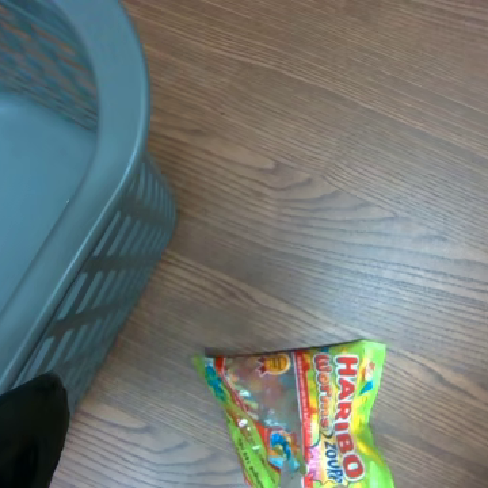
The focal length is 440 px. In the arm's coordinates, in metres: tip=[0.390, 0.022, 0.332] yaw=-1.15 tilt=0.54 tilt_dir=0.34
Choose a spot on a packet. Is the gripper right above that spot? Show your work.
Packet: at (296, 395)
Going straight down, the gripper lands at: (276, 307)
Error right in the image: about 0.017 m
Error up in the image: about -0.074 m
Image right, in the arm's axes = (cos(yaw), sin(yaw)) = (cos(-1.15), sin(-1.15)) = (0.408, -0.913)
Image up, in the arm's axes = (-sin(yaw), cos(yaw)) = (0.913, 0.408)
Move = error right * image right + error up * image up = 0.017 * (0.408, -0.913) + (-0.074) * (0.913, 0.408) = (-0.061, -0.046) m
New position = tip + move = (0.390, 0.022) + (-0.061, -0.046) = (0.329, -0.024) m
Distance to move = sqrt((-0.061)^2 + (-0.046)^2) = 0.076 m
Lined up (within 0.02 m)? 0.076 >= 0.02, so no
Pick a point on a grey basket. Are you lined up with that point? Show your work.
Grey basket: at (15, 205)
Going straight down, the gripper lands at: (276, 307)
Error right in the image: about -0.260 m
Error up in the image: about 0.097 m
Image right, in the arm's axes = (cos(yaw), sin(yaw)) = (cos(-1.15), sin(-1.15)) = (0.408, -0.913)
Image up, in the arm's axes = (-sin(yaw), cos(yaw)) = (0.913, 0.408)
Move = error right * image right + error up * image up = -0.260 * (0.408, -0.913) + 0.097 * (0.913, 0.408) = (-0.018, 0.277) m
New position = tip + move = (0.390, 0.022) + (-0.018, 0.277) = (0.372, 0.299) m
Distance to move = sqrt((-0.018)^2 + 0.277^2) = 0.278 m
Lined up (within 0.02 m)? 0.278 >= 0.02, so no
